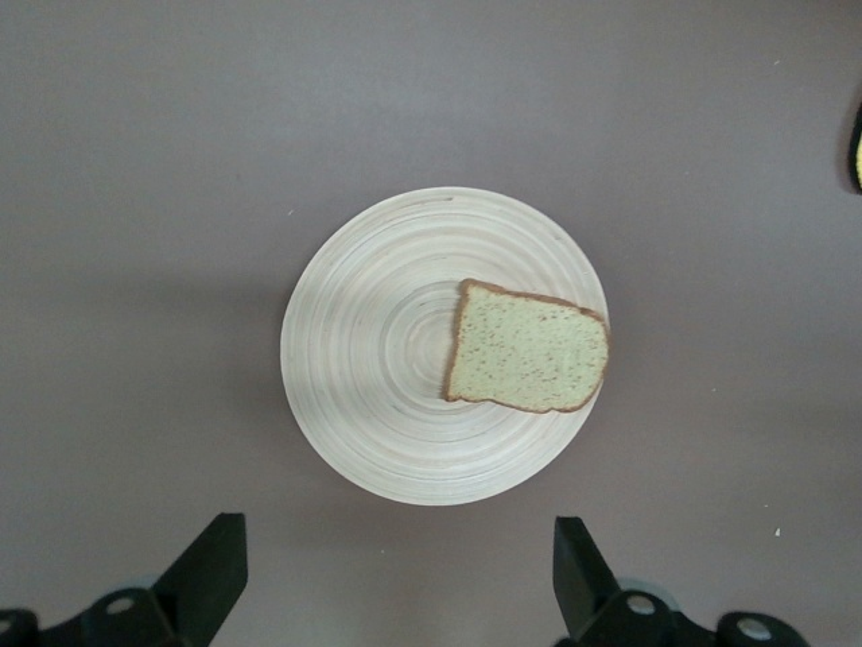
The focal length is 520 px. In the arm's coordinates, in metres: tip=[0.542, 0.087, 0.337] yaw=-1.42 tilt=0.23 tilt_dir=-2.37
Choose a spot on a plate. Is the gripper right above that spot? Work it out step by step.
Plate: at (369, 317)
Going straight down, the gripper lands at: (375, 304)
Offset right in the picture: about -0.005 m
Offset up in the picture: about -0.012 m
Picture right, in the arm's axes = (cos(yaw), sin(yaw)) = (cos(-1.42), sin(-1.42)) = (0.150, -0.989)
Picture up, in the arm's axes = (-sin(yaw), cos(yaw)) = (0.989, 0.150)
Move = offset right * picture right + offset up * picture up = -0.005 * (0.150, -0.989) + (-0.012) * (0.989, 0.150) = (-0.013, 0.003) m
Target = tip + move = (0.542, 0.087) + (-0.013, 0.003) = (0.529, 0.090) m
Distance to move = sqrt((-0.013)^2 + 0.003^2) = 0.013 m
Lined up (within 0.02 m)? 0.013 < 0.02, so yes
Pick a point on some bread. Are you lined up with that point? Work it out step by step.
Bread: at (528, 351)
Going straight down, the gripper lands at: (375, 304)
Offset right in the picture: about 0.137 m
Offset up in the picture: about -0.046 m
Picture right, in the arm's axes = (cos(yaw), sin(yaw)) = (cos(-1.42), sin(-1.42)) = (0.150, -0.989)
Picture up, in the arm's axes = (-sin(yaw), cos(yaw)) = (0.989, 0.150)
Move = offset right * picture right + offset up * picture up = 0.137 * (0.150, -0.989) + (-0.046) * (0.989, 0.150) = (-0.025, -0.142) m
Target = tip + move = (0.542, 0.087) + (-0.025, -0.142) = (0.517, -0.055) m
Distance to move = sqrt((-0.025)^2 + (-0.142)^2) = 0.144 m
Lined up (within 0.02 m)? 0.144 >= 0.02, so no
